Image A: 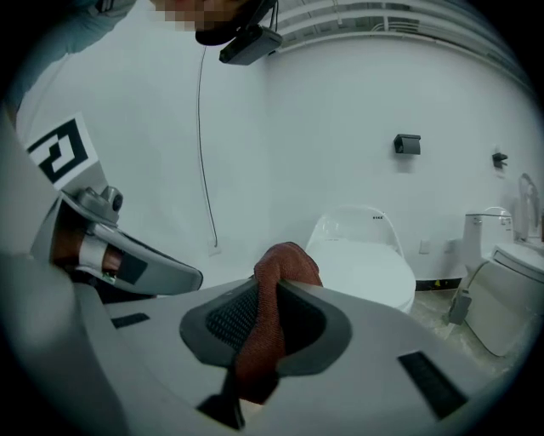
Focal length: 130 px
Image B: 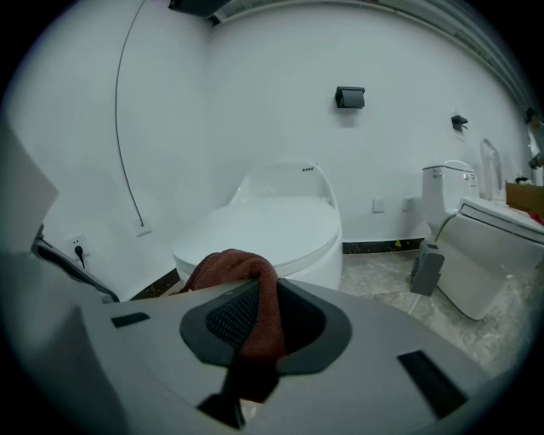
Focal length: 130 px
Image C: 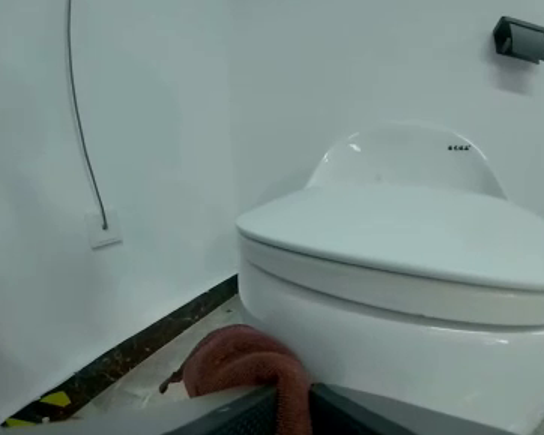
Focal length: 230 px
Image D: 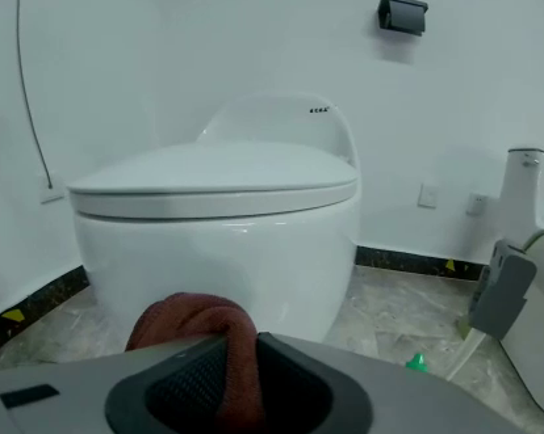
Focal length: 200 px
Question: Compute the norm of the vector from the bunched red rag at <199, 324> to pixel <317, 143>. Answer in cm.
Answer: 48.0 centimeters.

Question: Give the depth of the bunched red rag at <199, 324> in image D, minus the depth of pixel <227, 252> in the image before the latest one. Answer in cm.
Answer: -88.8 centimeters.

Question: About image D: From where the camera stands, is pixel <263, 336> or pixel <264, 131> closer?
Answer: Pixel <263, 336>.

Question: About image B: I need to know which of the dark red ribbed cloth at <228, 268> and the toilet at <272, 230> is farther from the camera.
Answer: The toilet.

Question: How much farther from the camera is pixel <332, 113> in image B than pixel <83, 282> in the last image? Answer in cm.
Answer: 13.0 centimeters.

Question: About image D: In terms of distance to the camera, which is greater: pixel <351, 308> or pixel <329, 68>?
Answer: Pixel <329, 68>.

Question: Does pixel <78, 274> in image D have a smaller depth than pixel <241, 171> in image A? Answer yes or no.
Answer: Yes.

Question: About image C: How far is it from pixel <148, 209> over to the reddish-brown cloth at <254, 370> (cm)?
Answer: 68.8 centimeters.

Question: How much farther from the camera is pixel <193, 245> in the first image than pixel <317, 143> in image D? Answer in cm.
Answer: 8.5 centimeters.

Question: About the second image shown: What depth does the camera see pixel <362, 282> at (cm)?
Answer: 56.5 centimeters.

